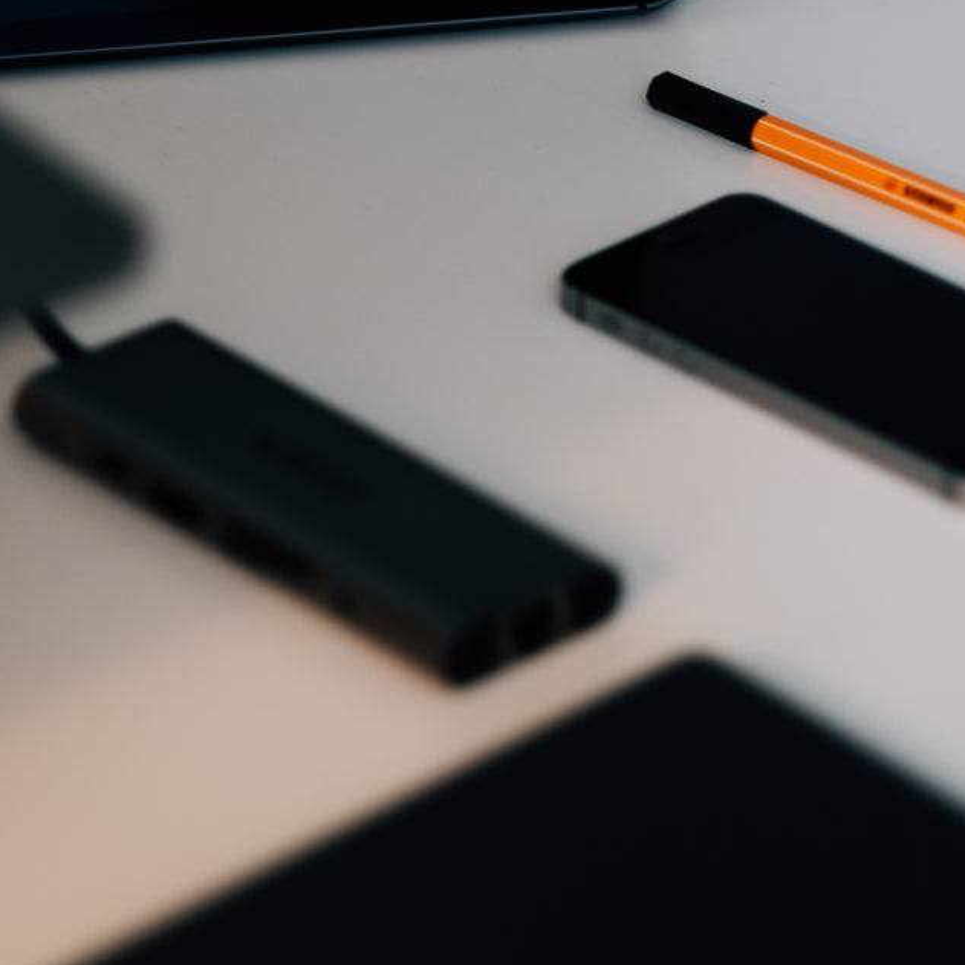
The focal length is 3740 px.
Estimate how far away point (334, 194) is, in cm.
79.6
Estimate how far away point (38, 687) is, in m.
0.673
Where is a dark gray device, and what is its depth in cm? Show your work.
Position in the image: (314, 499)
Edges: (43, 370), (584, 627)
Apparent size = sqrt((584 - 43)**2 + (627 - 370)**2) = 599 px
Actual size ~ 11.2 cm
Distance = focal length * actual size / apparent size = 3740 * 11.2 / 599 = 69.9 cm
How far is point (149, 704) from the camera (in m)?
0.672
